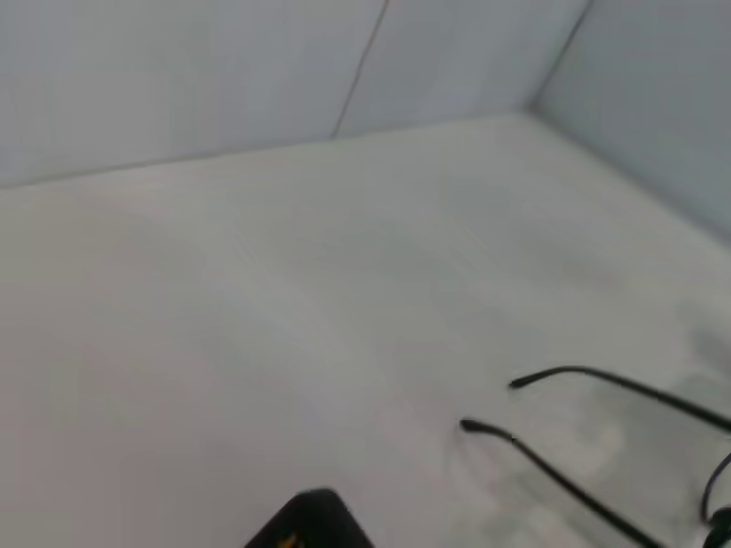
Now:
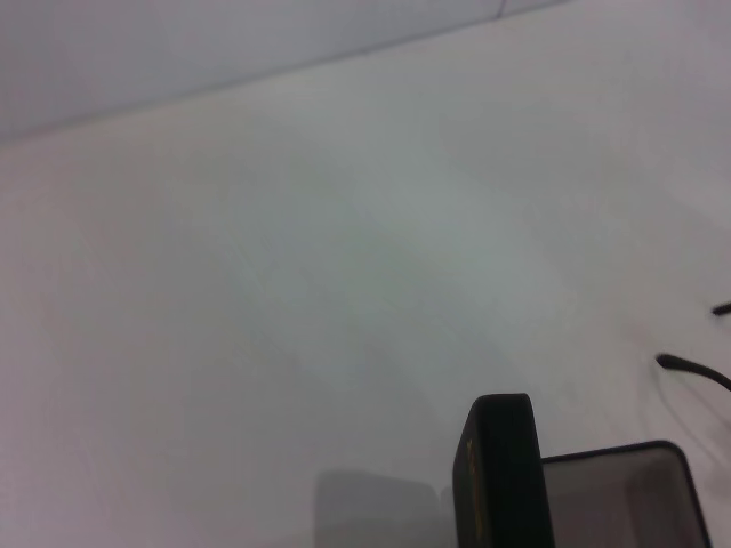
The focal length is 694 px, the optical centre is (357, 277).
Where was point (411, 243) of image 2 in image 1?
[249, 320]
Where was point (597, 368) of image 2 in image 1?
[410, 430]
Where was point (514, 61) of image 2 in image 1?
[348, 170]
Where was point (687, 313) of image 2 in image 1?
[486, 384]
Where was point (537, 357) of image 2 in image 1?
[358, 421]
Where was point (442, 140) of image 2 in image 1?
[282, 232]
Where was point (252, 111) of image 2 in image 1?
[103, 197]
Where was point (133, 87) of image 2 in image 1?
out of view
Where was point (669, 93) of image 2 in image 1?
[477, 205]
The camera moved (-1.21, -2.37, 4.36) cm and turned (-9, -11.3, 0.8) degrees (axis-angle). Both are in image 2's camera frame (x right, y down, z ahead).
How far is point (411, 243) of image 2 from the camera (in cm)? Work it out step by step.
Match in image 1: (249, 320)
Lens distortion: small
Corrected for the turn = (249, 320) rotated by (9, 11.3, -0.8) degrees = (387, 211)
Shift in y = 211 - 243 = -32 px
Pixels from centre = 211 - 277 = -66 px
Depth = (focal length · move down - pixels from centre · move ahead) / shift = (694 · (-2.37) - (-66) · 4.36) / (-32) = (-1644.78 - (-287.76)) / (-32) = -1357.02 / (-32) = 42.4 cm
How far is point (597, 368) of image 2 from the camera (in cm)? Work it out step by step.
Match in image 1: (410, 430)
Lens distortion: small
Corrected for the turn = (410, 430) rotated by (9, 11.3, -0.8) degrees = (551, 320)
Shift in y = 320 - 368 = -48 px
Pixels from centre = 320 - 277 = 43 px
Depth = (focal length · move down - pixels from centre · move ahead) / shift = (694 · (-2.37) - 43 · 4.36) / (-48) = (-1644.78 - 187.48) / (-48) = -1832.26 / (-48) = 38.2 cm
